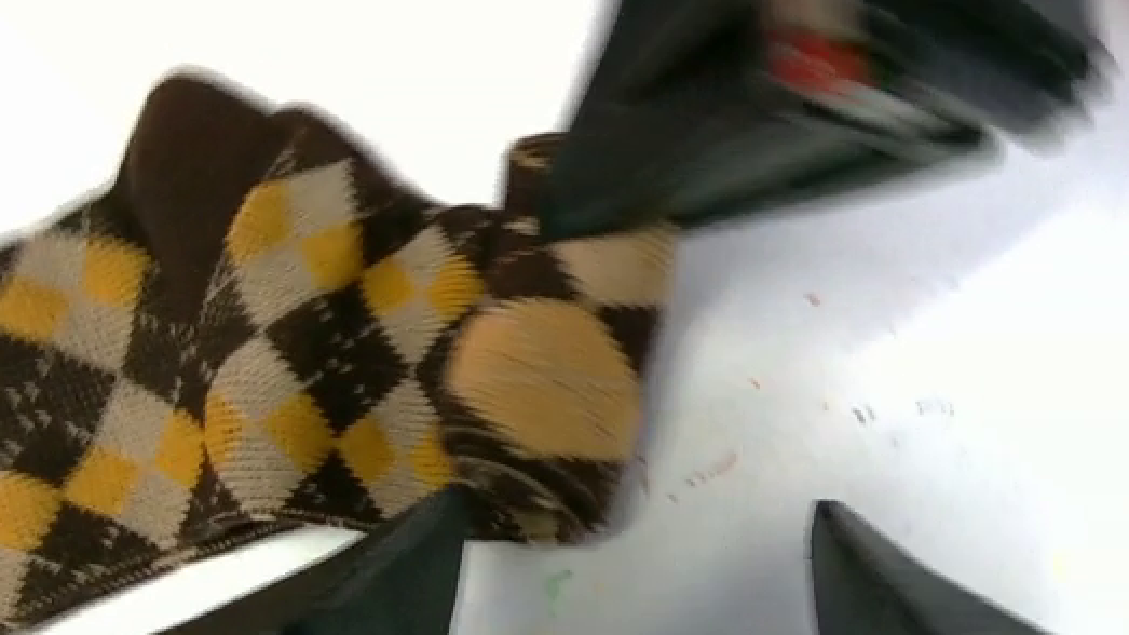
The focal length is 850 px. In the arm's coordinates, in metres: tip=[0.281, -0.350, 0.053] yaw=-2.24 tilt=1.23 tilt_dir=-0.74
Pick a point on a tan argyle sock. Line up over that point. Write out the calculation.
Tan argyle sock: pixel (264, 340)
Going straight down, the gripper lands at: (609, 555)
Offset right in the picture ≈ -0.073 m
Offset up in the picture ≈ 0.036 m
Picture right, in the arm's axes = (cos(yaw), sin(yaw)) = (cos(-2.24), sin(-2.24)) = (-0.620, -0.784)
Picture up, in the arm's axes = (-sin(yaw), cos(yaw)) = (0.784, -0.620)
Move = offset right * picture right + offset up * picture up = -0.073 * (-0.620, -0.784) + 0.036 * (0.784, -0.620) = (0.073, 0.035) m
Goal = tip + move = (0.281, -0.350) + (0.073, 0.035) = (0.354, -0.315) m
Distance to move = sqrt(0.073^2 + 0.035^2) = 0.081 m
Lined up to begin with (within 0.02 m)? 0.081 >= 0.02, so no
